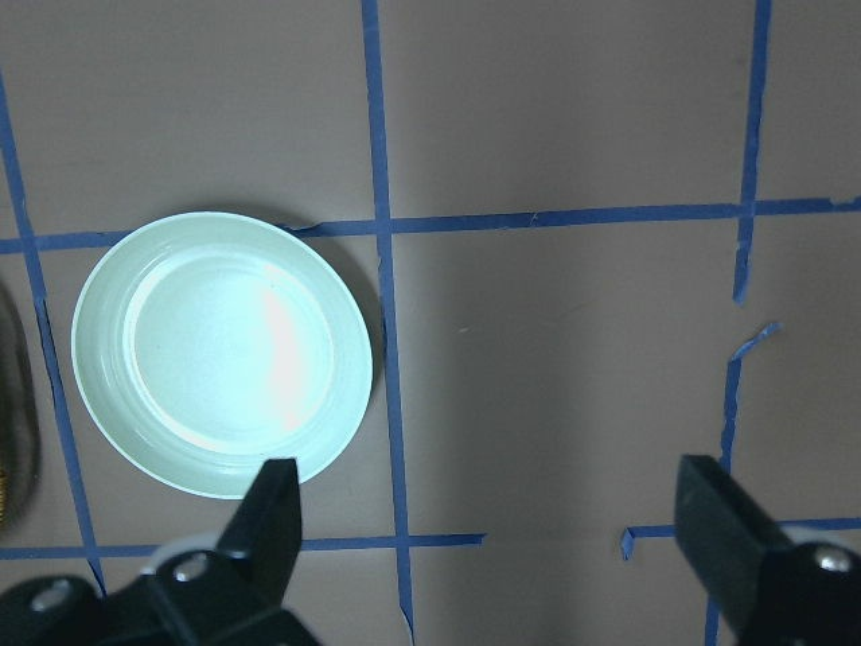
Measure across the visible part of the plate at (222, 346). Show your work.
Actual size ~ 19.5 cm
Edges: (79, 388), (361, 317)
Apparent size = sqrt((361 - 79)**2 + (388 - 317)**2) = 291 px
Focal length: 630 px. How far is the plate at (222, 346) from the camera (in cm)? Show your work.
Distance from the camera = focal length * actual size / apparent size = 630 * 19.5 / 291 = 42.2 cm
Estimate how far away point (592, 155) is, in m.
0.400
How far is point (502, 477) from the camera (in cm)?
45.7
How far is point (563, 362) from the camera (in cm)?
43.5
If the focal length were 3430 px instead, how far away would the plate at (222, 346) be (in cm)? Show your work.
Distance from the camera = focal length * actual size / apparent size = 3430 * 19.5 / 291 = 229.8 cm
